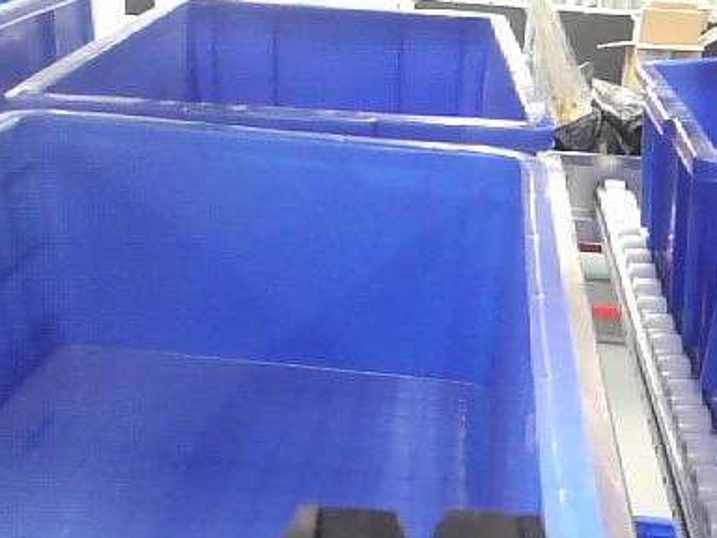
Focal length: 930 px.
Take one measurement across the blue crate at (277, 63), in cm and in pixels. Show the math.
Physical span ≈ 34.5 cm
Opposite edges: (89, 47), (531, 85)
Span in pixels = √((531 - 89)² + (85 - 47)²) = 444 px
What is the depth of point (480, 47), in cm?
99.8
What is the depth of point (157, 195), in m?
0.58
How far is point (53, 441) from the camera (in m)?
0.54
